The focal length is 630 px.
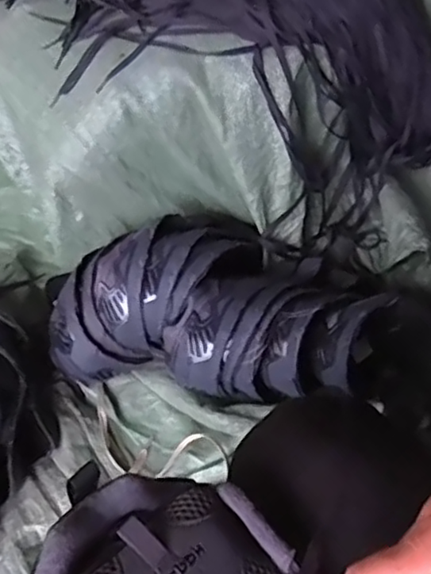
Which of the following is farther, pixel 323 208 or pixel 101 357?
pixel 323 208

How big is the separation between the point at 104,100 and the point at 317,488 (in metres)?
0.598

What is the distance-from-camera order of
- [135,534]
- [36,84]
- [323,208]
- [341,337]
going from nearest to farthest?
[135,534], [341,337], [36,84], [323,208]

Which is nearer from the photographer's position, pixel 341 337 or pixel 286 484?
pixel 286 484

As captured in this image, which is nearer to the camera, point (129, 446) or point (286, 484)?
point (286, 484)

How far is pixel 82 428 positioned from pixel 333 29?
0.585 meters

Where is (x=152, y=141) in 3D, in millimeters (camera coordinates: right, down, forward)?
(-83, -191, 827)

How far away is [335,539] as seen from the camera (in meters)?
0.323

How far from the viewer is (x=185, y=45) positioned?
76.4cm

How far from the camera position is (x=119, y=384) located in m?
0.845

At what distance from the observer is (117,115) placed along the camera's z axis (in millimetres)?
798

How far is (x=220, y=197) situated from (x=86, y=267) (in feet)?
0.682

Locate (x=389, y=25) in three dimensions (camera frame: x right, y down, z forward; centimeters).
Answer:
(21.9, -33.0, 78.3)

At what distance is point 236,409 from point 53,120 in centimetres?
43.2

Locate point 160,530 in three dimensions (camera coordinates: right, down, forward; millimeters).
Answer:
(-26, 118, 309)

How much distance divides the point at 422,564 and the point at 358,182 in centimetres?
76.6

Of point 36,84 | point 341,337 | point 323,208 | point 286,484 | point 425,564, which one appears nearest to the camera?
point 425,564

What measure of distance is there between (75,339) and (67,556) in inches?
18.59

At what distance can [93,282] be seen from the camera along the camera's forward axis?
0.782 m

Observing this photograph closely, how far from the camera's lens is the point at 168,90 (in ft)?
2.528

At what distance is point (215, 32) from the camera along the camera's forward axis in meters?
0.764

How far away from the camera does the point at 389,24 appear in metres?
0.784

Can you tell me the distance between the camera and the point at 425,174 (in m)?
1.019
